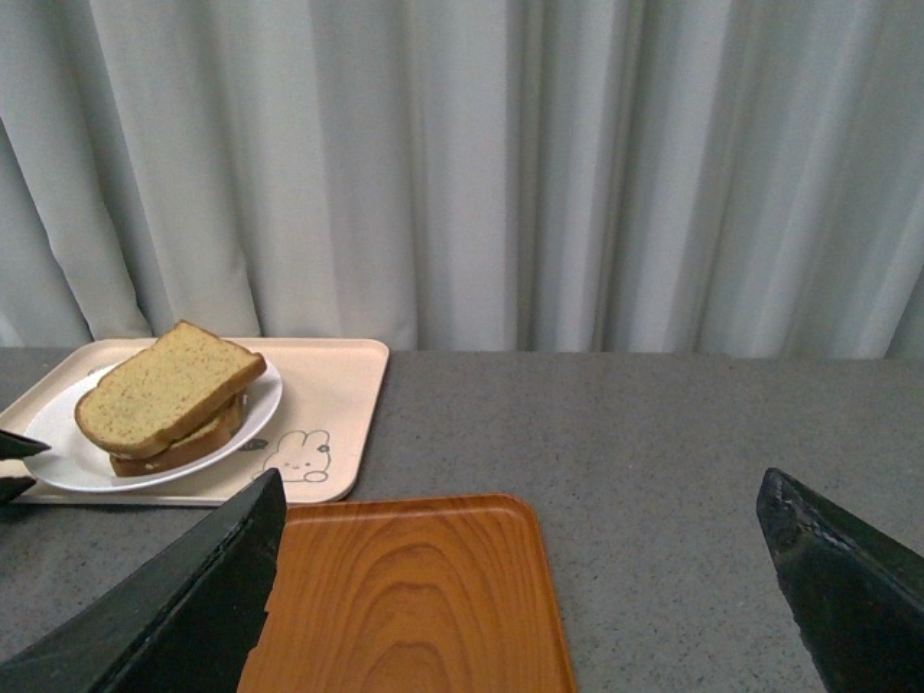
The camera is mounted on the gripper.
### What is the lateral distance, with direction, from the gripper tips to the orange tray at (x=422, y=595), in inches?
Approximately 1.5 inches left.

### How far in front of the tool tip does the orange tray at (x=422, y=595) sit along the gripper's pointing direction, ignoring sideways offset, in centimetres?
Around 18.8 centimetres to go.

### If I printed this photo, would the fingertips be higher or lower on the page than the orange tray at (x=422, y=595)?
In the photo, the fingertips appear higher than the orange tray at (x=422, y=595).

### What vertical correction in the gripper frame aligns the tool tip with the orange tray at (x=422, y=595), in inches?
The gripper should go 11.0 inches down.

